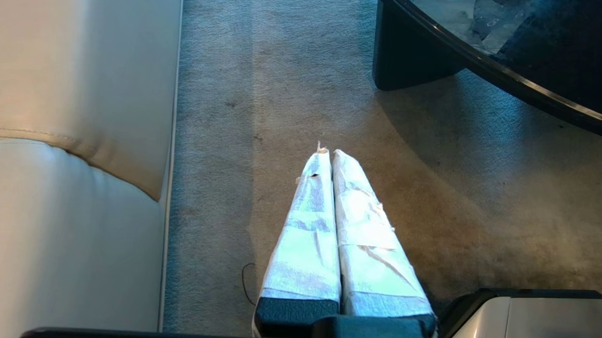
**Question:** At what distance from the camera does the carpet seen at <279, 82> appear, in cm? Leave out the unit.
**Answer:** 79.7

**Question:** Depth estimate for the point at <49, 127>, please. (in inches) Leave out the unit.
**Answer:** 11.9

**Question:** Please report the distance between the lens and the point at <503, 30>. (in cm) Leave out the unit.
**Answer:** 30.0

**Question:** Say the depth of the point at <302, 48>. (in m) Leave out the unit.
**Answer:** 0.831

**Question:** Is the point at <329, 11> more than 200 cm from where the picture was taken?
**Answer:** no

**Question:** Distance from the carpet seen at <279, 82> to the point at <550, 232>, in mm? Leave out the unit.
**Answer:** 677

